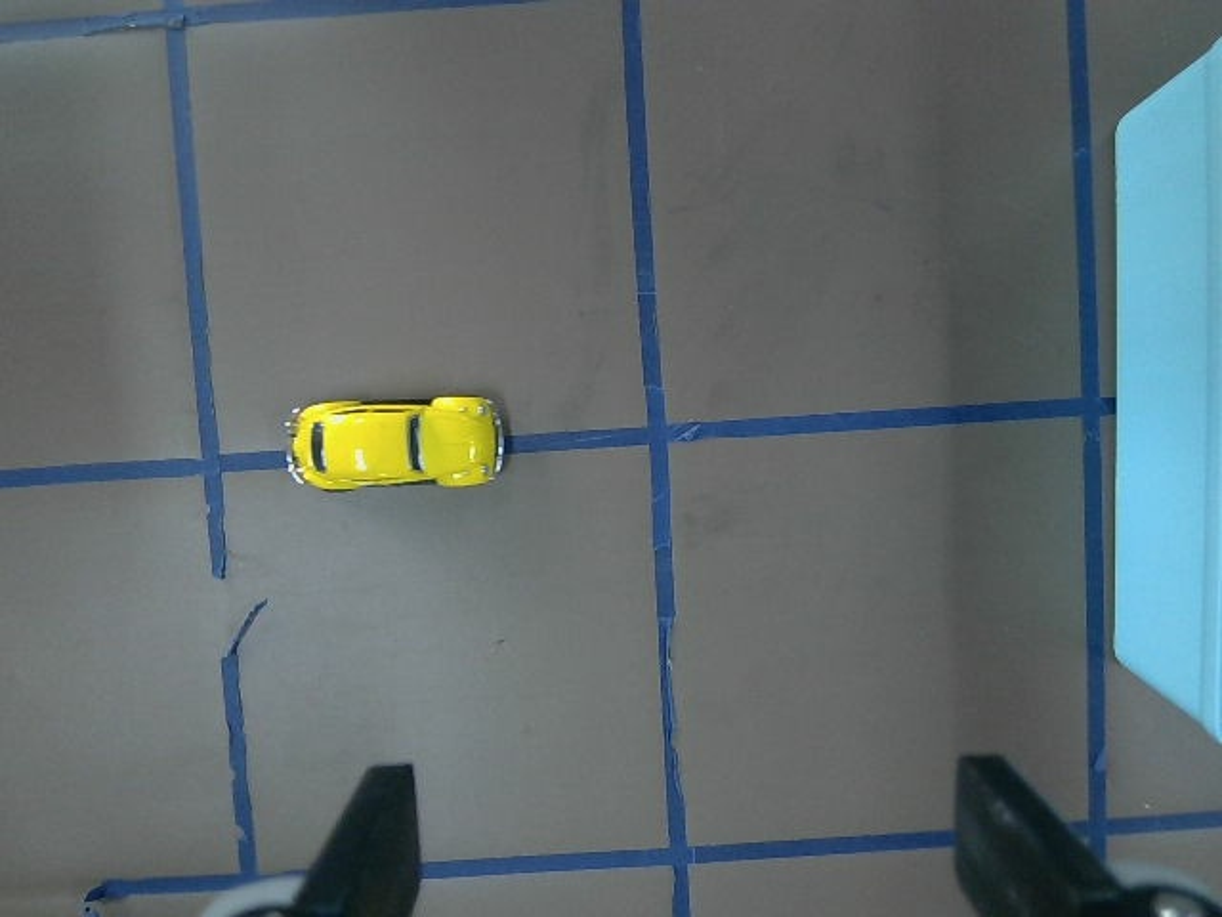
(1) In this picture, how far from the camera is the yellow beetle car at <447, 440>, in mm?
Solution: 447 millimeters
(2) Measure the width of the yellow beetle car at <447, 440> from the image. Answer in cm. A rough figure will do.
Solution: 5 centimeters
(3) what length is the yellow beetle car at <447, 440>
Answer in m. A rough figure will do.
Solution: 0.12 meters
